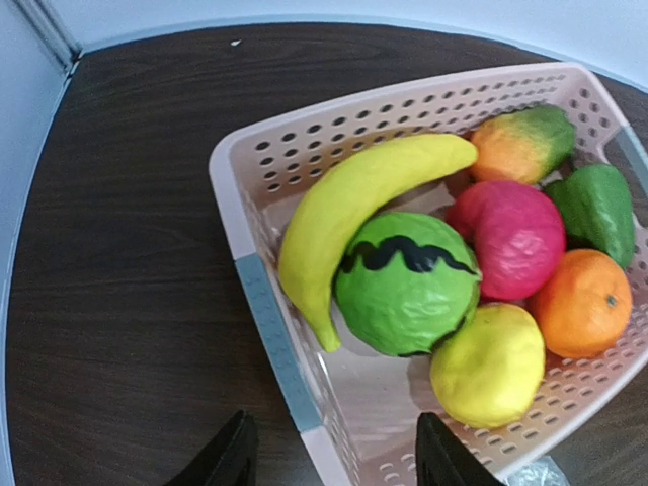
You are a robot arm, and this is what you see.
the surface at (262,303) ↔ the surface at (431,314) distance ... 3.0in
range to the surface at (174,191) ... 9.5in
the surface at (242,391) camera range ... 8.2in
